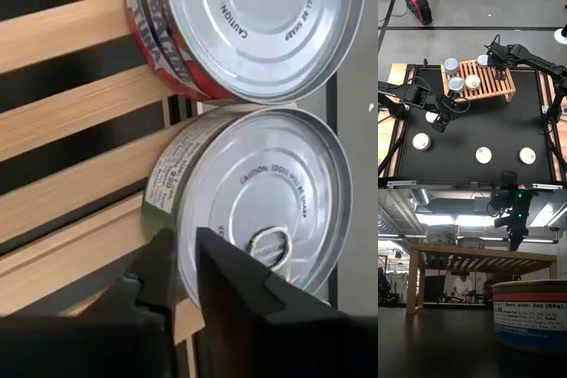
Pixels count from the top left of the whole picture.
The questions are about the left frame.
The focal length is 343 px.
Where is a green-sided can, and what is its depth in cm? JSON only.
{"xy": [263, 205], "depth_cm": 13.1}
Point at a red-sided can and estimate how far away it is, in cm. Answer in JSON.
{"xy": [258, 42], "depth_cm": 11.2}
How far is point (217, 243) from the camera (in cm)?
9.2
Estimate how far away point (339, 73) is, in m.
1.493
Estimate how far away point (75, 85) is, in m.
0.129
